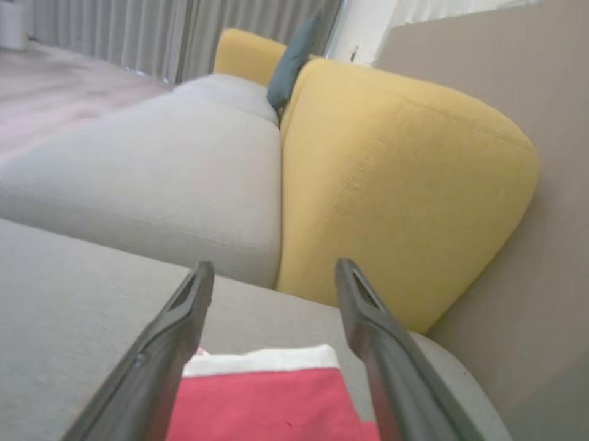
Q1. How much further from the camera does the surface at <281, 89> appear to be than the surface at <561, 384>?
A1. 1257 millimetres

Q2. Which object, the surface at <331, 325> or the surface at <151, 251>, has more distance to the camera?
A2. the surface at <151, 251>

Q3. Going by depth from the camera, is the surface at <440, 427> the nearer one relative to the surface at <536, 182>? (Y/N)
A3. Y

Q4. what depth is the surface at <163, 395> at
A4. 62 millimetres

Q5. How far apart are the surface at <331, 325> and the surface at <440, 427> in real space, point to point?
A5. 383 millimetres

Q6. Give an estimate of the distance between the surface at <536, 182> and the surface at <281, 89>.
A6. 1404 millimetres

